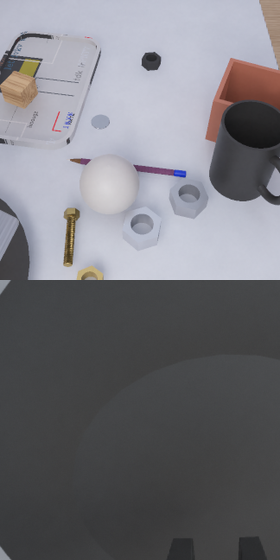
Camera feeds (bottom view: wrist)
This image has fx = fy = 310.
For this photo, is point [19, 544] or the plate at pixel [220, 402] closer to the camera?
the plate at pixel [220, 402]
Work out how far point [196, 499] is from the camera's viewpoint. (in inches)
~4.8 in
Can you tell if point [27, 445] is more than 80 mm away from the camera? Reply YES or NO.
YES
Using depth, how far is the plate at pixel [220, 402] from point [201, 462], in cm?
~2.5 cm
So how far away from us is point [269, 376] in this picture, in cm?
~9.4 cm
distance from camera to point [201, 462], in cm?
~11.4 cm
